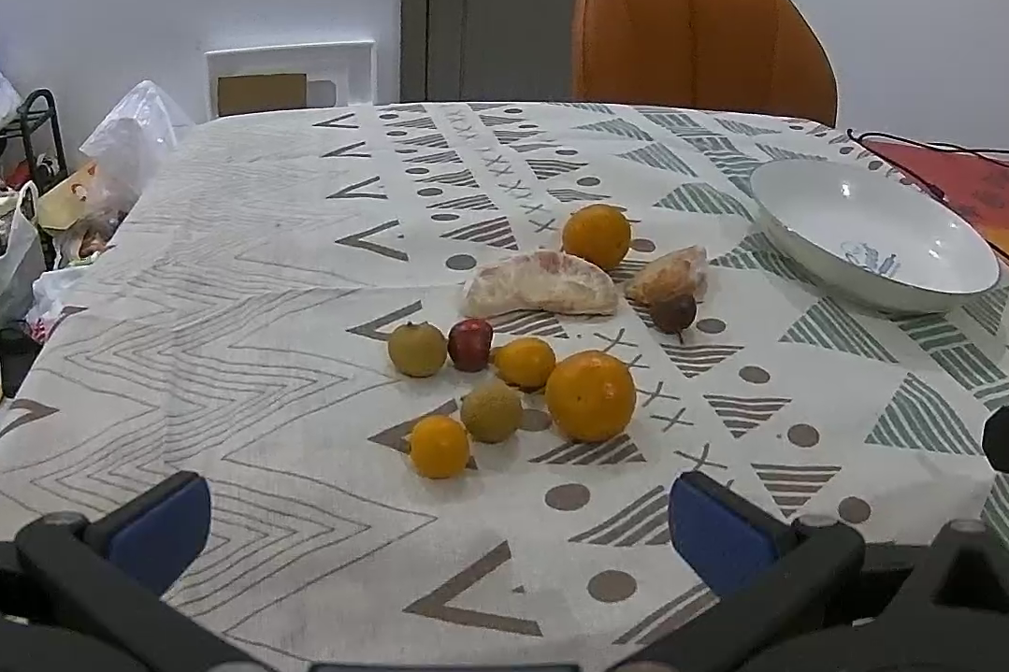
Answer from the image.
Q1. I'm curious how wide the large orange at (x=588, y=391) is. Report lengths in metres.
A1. 0.039 metres

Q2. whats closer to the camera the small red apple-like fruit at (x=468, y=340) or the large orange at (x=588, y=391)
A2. the large orange

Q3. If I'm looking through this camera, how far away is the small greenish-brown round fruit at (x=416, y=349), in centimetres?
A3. 33.1 centimetres

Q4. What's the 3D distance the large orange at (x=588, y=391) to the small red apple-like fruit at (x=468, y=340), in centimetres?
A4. 7.0 centimetres

